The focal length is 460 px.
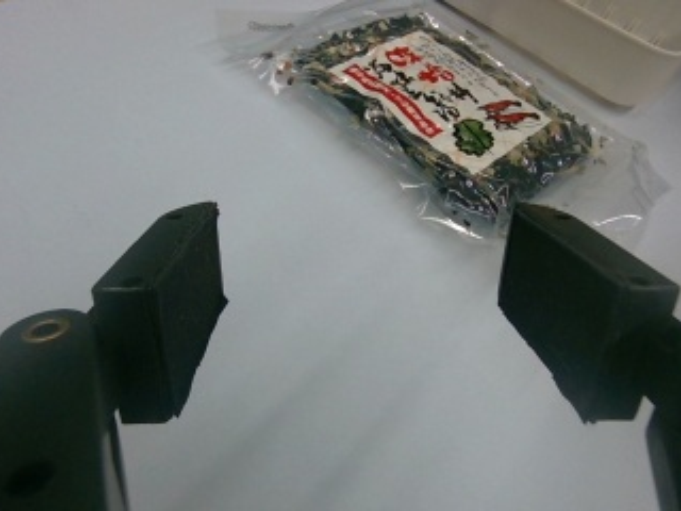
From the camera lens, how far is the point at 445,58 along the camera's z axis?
32.9cm

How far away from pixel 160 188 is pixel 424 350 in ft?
0.509

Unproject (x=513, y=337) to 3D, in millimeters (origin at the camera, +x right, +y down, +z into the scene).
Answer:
(84, 40, 224)

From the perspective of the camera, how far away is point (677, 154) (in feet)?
1.120

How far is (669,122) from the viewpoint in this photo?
0.365 metres

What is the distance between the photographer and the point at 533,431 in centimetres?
19.8

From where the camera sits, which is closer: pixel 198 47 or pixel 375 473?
pixel 375 473

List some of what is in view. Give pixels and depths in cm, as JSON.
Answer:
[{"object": "packet", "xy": [445, 107], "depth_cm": 29.0}]

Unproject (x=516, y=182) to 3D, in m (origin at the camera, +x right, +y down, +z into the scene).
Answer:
(0.101, -0.042, 0.267)

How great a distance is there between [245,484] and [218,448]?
1.7 centimetres

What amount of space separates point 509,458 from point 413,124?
7.32 inches

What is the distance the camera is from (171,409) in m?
0.080

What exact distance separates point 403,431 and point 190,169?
6.72 inches

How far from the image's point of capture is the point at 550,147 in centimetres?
29.3

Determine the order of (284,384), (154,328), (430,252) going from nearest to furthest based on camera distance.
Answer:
1. (154,328)
2. (284,384)
3. (430,252)

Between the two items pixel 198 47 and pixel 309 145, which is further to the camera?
pixel 198 47

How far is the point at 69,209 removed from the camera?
221 mm

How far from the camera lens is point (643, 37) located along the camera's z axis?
1.366 ft
